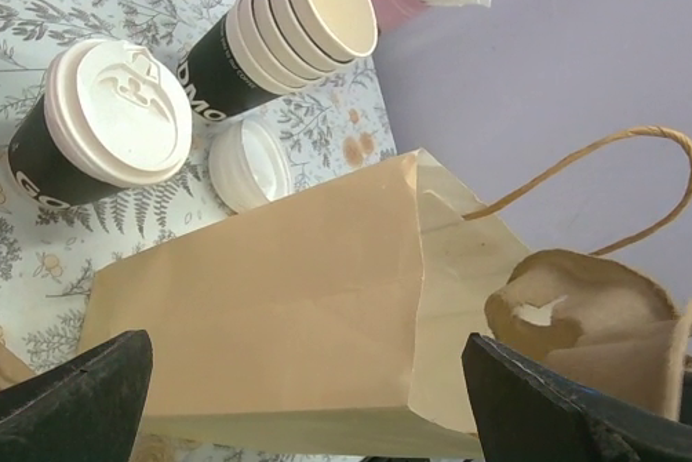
the takeout coffee located at <108, 128> horizontal side vs hand: left
the white lid located at <248, 166> side relative to gripper (left/right): left
distance from fingertips to the tan paper bag located at <310, 319>: 90 mm
forward reach from the fingertips to the white lid located at <248, 166>: 293 mm
